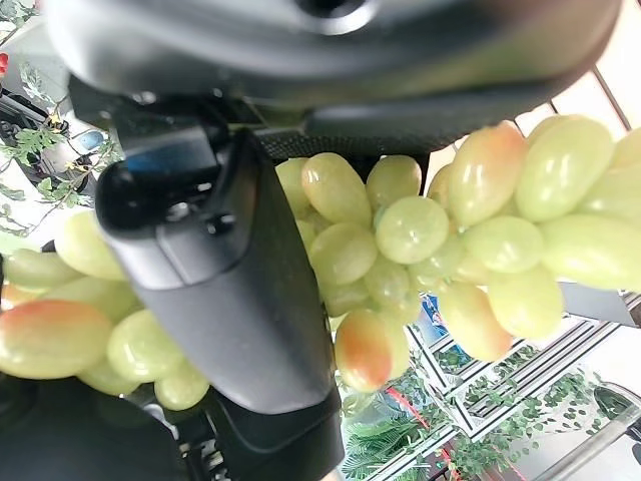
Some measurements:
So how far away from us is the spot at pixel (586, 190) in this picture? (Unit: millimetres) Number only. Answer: 85
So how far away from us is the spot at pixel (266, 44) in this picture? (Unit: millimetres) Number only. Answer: 41
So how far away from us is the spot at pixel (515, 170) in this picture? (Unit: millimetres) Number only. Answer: 91
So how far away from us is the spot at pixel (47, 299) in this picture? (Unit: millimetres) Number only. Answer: 94
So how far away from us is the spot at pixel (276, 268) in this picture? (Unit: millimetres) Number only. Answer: 68
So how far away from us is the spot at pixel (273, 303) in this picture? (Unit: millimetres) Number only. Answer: 66
